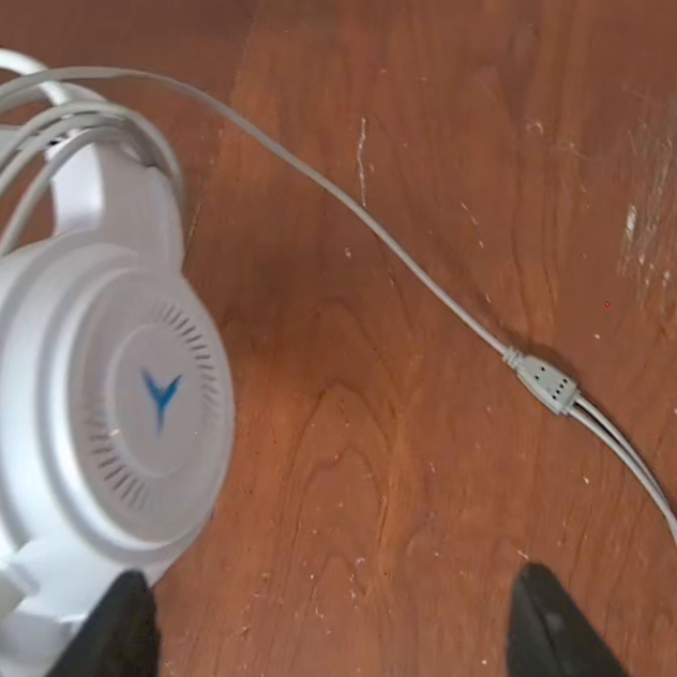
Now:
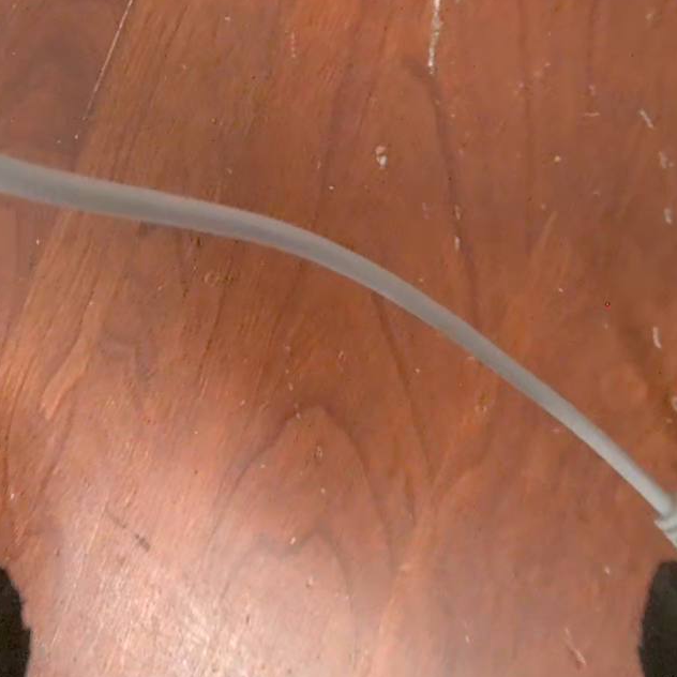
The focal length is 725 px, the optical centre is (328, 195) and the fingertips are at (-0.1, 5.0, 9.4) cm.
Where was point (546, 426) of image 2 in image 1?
[448, 346]
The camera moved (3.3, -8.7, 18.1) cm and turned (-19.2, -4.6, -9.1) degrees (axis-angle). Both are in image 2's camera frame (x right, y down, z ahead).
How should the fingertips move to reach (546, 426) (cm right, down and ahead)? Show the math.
Same point in image 1: (448, 346)
Lens distortion: small
Corrected for the turn = (448, 346) rotated by (19.2, 4.6, 9.1) degrees = (500, 124)
Disparity in y = 124 - 426 = -302 px
Pixels from centre = 124 - 195 = -71 px
Depth = (focal length * move down - pixels from centre * move ahead) / disparity = (725 * (-8.7) - (-71) * 18.1) / (-302) = (-6307.5 - (-1285.1)) / (-302) = -5022.4 / (-302) = 16.6 cm
Right of the camera ~ 5.0 cm
Down from the camera ~ 5.0 cm
Offset = (right, down, depth) - fingertips = (5.0, 5.0, 16.6) - (-0.1, 5.0, 9.4) = (5.1, 0.0, 7.2) cm
Between the fingers? no
